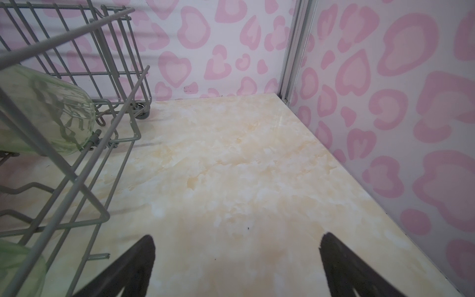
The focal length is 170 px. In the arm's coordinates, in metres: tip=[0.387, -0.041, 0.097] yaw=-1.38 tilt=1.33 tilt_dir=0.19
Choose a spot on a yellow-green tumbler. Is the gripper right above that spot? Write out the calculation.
Yellow-green tumbler: pixel (51, 110)
Where the gripper would land: (231, 287)
Gap right in the image ≈ -0.176 m
Gap up in the image ≈ 0.104 m
Image right, in the arm's axes = (cos(yaw), sin(yaw)) = (cos(-1.38), sin(-1.38)) = (0.190, -0.982)
Image up, in the arm's axes = (-sin(yaw), cos(yaw)) = (0.982, 0.190)
Move = gap right × image right + gap up × image up = -0.176 × (0.190, -0.982) + 0.104 × (0.982, 0.190) = (0.069, 0.193) m
Goal = tip + move = (0.387, -0.041) + (0.069, 0.193) = (0.456, 0.152) m
Length of the move = √(0.069² + 0.193²) = 0.205 m
Lined up (within 0.02 m)? 0.205 ≥ 0.02, so no
